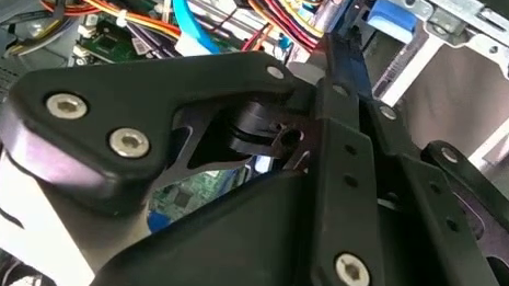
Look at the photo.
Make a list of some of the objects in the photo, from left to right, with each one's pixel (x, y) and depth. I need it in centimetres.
orange wire: [76, 10]; 29.6 cm
green circuit board: [110, 43]; 32.1 cm
green circuit board: [175, 201]; 43.5 cm

